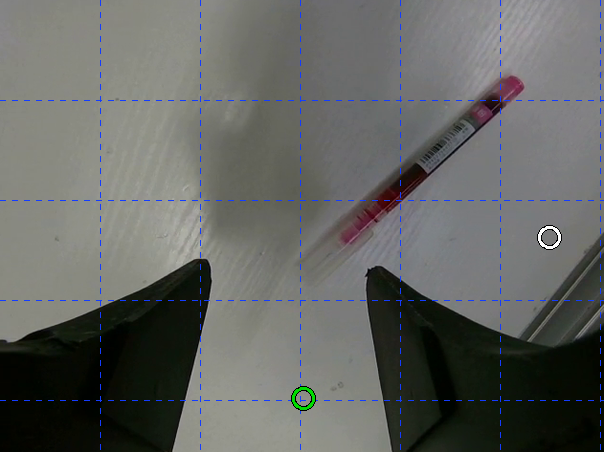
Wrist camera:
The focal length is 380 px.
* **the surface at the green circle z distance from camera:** 0.232 meters
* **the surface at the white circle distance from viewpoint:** 0.206 meters
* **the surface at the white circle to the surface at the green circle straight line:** 0.172 meters
